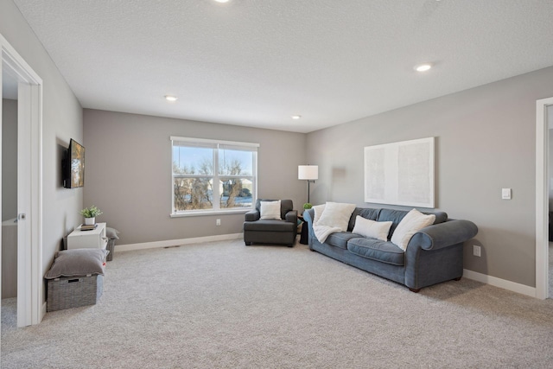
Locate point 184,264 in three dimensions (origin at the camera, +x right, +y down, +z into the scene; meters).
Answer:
(-1.35, 1.16, 4.12)

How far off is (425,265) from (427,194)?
1.28m

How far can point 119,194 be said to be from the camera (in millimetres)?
4855

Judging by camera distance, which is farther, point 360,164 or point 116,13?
point 360,164

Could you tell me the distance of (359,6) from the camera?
196cm

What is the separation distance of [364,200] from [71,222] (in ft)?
14.9

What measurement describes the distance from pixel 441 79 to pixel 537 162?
1.34m

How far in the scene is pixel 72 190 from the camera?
12.3ft

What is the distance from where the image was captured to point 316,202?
6457 mm

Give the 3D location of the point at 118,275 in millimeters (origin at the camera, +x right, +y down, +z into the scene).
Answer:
(-2039, 1173, 3645)

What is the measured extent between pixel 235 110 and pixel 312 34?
2.53 meters

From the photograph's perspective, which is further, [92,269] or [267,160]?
[267,160]

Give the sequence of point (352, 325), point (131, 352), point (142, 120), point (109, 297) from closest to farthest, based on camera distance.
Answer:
point (131, 352), point (352, 325), point (109, 297), point (142, 120)

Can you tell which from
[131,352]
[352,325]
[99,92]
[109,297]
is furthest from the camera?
[99,92]

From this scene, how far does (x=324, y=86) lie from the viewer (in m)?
3.55

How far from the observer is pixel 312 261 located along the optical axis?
170 inches

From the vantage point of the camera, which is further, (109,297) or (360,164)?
(360,164)

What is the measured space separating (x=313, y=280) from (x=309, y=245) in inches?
57.7

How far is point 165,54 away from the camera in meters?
2.69

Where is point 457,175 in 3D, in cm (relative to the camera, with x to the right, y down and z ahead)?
(240, -11, 374)

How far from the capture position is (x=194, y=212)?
5.52 meters

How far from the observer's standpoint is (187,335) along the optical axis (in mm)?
2262

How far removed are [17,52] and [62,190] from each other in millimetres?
1697
